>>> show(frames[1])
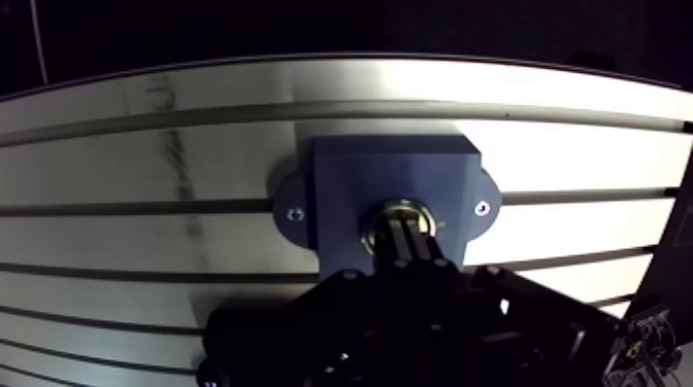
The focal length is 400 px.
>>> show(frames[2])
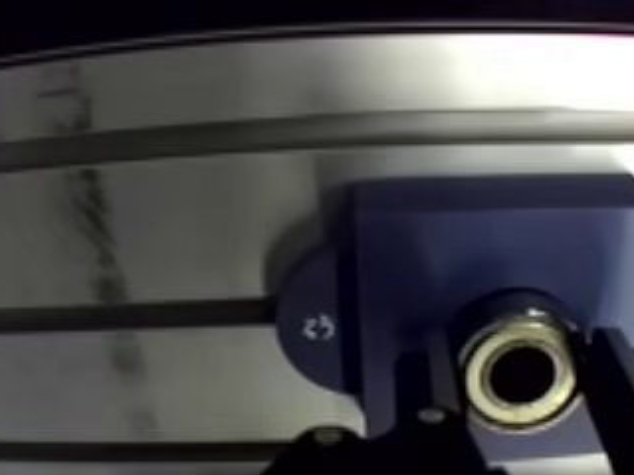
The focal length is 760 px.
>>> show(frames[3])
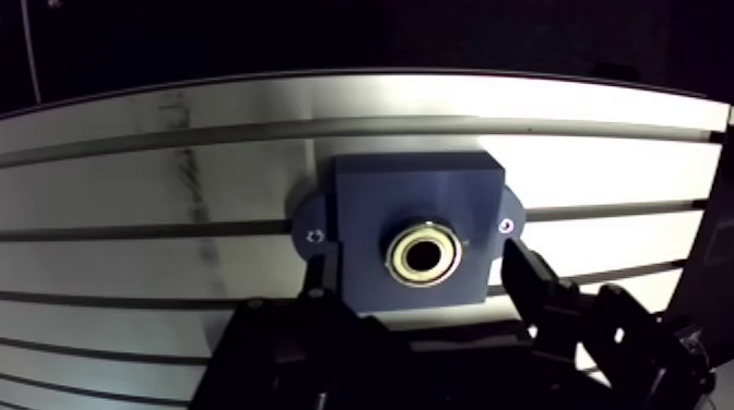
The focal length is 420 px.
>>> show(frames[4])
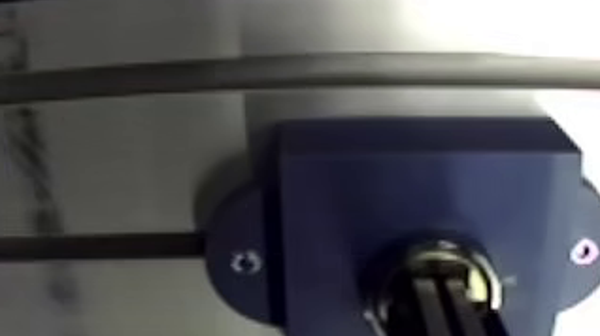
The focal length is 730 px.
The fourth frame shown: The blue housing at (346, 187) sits 17 cm from the camera.
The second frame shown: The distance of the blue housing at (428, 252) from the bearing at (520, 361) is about 3 cm.
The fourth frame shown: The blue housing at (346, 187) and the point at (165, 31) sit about 6 cm from each other.
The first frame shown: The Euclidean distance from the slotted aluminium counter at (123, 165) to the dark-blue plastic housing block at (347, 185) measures 12 cm.
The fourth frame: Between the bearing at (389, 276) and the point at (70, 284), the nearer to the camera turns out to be the bearing at (389, 276).
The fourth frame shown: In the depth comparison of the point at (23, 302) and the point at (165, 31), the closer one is the point at (165, 31).
